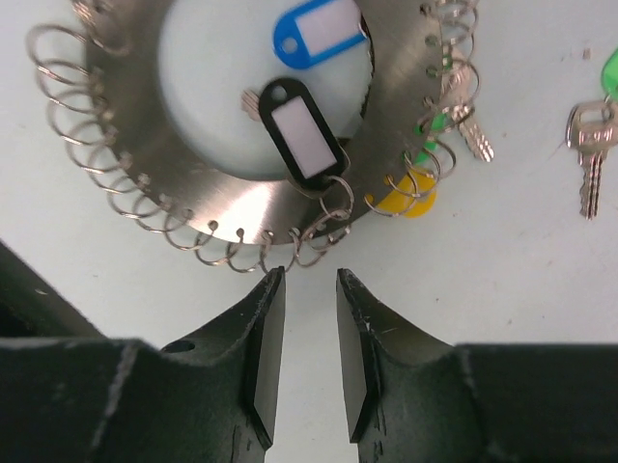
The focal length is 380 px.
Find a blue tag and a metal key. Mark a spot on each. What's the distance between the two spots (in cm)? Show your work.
Blue tag: pixel (319, 29), depth ≈ 15.0 cm
Metal key: pixel (593, 139), depth ≈ 16.9 cm
Gap in the image plane ≈ 13.1 cm
Depth gap = 16.9 - 15.0 = 1.9 cm
Straight-line distance = sqrt(gap in the image plane^2 + depth gap^2) = sqrt(13.1^2 + 1.9^2) = 13.2 cm
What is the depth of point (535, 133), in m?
0.168
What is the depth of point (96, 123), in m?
0.154
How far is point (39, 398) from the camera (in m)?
0.032
